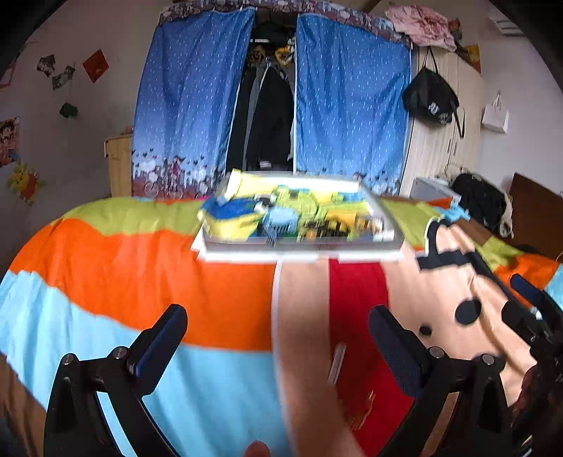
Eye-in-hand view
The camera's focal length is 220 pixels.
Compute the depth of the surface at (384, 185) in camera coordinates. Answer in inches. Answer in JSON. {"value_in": 43.7}
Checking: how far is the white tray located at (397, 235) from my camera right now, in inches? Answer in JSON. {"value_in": 14.1}
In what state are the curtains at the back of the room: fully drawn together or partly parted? Partly parted.
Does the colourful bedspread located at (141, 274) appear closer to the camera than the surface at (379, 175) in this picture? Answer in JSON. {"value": true}
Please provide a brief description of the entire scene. The photo shows a bedroom with a bed covered in a brightly coloured spread, on which a pale tray with colourful contents rests. Behind the bed, blue curtains hang in front of stored clothes, and bags hang on the right. Dark gripper fingers are visible in the foreground.
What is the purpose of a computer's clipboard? It temporarily holds data that has been copied or cut so that it can be pasted elsewhere.
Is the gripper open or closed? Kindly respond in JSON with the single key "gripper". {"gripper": "open"}
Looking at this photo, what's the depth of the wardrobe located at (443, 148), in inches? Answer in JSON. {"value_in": 40.0}
